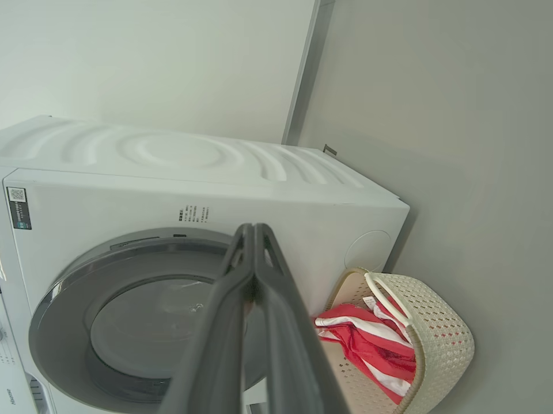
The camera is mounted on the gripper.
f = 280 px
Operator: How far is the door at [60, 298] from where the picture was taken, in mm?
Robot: approx. 366mm
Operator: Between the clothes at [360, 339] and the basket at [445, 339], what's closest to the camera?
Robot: the basket
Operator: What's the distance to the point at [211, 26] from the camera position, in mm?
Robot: approx. 859mm
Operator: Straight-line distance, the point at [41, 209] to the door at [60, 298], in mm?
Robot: approx. 136mm
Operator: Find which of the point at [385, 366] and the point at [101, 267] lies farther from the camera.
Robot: the point at [385, 366]
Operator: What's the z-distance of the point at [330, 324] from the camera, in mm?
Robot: approx. 546mm
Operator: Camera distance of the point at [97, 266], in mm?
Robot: approx. 378mm
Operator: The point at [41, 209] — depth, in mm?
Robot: approx. 377mm
